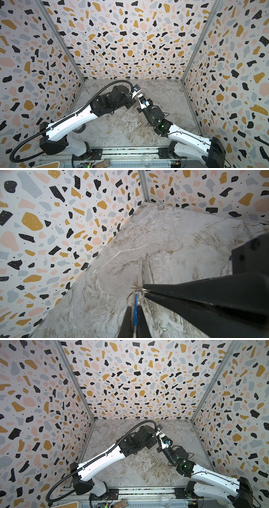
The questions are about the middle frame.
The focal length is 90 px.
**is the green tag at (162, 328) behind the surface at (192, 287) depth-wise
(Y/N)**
Y

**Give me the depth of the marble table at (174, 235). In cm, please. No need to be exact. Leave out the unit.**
51

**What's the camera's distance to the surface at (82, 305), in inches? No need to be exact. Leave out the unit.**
20

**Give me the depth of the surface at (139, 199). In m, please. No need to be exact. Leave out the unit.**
0.72

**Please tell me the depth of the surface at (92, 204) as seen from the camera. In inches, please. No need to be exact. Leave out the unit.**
20

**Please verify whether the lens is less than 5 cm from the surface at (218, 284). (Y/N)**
N

